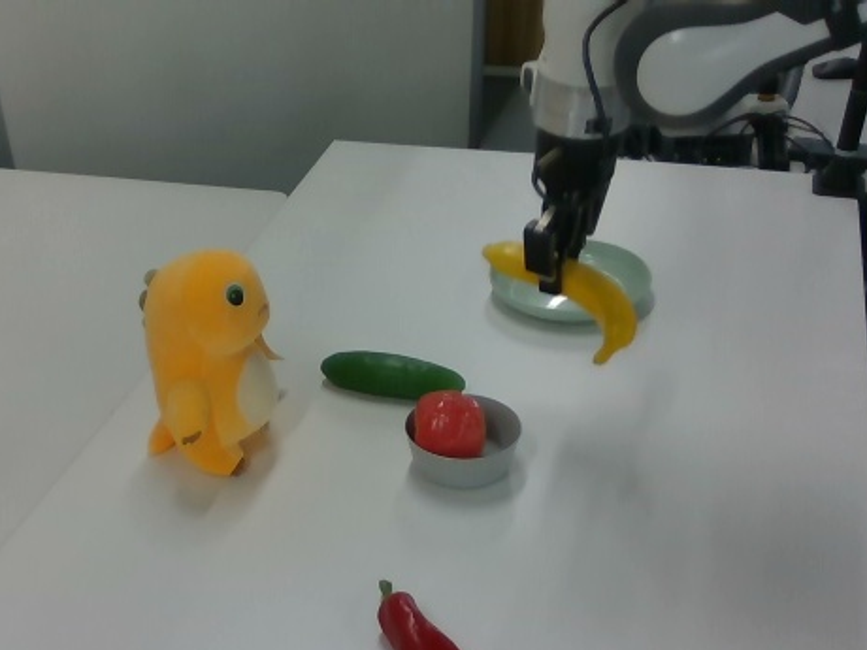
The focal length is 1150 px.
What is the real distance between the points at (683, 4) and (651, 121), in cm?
8.9
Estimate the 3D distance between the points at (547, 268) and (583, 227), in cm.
6.1
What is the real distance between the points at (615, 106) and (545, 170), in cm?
8.7
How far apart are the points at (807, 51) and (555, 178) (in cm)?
25.8
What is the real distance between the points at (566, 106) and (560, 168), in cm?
6.4
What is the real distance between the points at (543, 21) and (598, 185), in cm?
15.9
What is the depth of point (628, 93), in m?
0.900
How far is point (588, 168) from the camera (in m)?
1.044
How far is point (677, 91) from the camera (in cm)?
87.1
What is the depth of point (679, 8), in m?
0.856
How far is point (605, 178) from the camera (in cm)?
105.9
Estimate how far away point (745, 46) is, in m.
0.845
